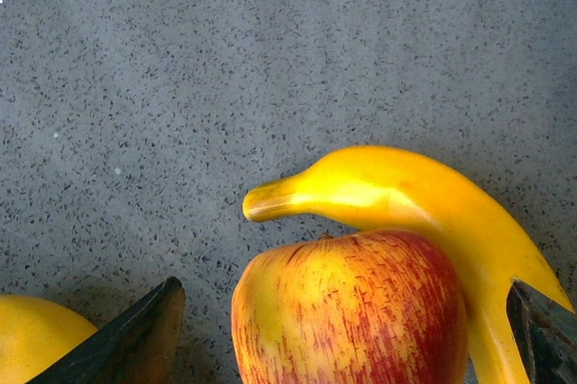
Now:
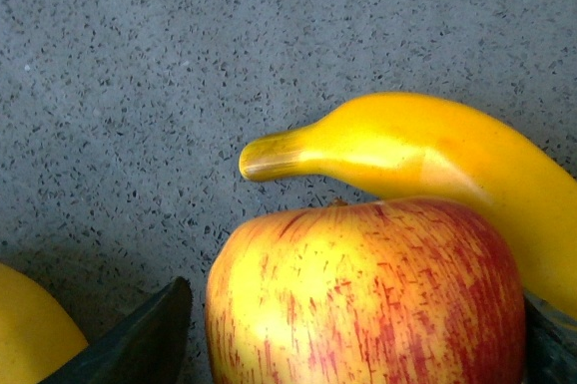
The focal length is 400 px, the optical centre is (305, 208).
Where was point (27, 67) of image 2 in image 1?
[55, 134]
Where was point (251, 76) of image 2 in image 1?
[246, 133]
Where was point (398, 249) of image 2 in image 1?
[369, 266]
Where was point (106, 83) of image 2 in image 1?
[125, 145]
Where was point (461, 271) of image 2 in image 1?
[412, 279]
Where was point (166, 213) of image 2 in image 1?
[183, 252]
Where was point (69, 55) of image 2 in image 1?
[91, 122]
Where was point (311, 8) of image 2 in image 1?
[293, 74]
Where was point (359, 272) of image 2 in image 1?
[343, 283]
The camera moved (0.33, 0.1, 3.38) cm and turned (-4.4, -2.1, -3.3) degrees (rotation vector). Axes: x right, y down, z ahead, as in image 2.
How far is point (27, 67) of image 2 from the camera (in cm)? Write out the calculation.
In image 1: (55, 134)
Lens distortion: small
Corrected for the turn = (55, 134) rotated by (4.4, 2.1, 3.3) degrees = (76, 90)
Disparity in x = 76 − 27 = 49 px
Pixels from centre = 76 − 305 = -229 px
Depth = (focal length × move right − pixels from centre × move ahead) ÷ disparity = (400 × 0.33 − (-229) × 3.38) ÷ 49 = (132 − (-774.02)) ÷ 49 = 906.02 ÷ 49 = 18.5 cm
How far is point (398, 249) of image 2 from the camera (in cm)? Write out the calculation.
In image 1: (369, 266)
Lens distortion: small
Corrected for the turn = (369, 266) rotated by (4.4, 2.1, 3.3) degrees = (381, 239)
Disparity in x = 381 − 398 = -17 px
Pixels from centre = 381 − 305 = 76 px
Depth = (focal length × move right − pixels from centre × move ahead) ÷ disparity = (400 × 0.33 − 76 × 3.38) ÷ (-17) = (132 − 256.88) ÷ (-17) = -124.88 ÷ (-17) = 7.3 cm
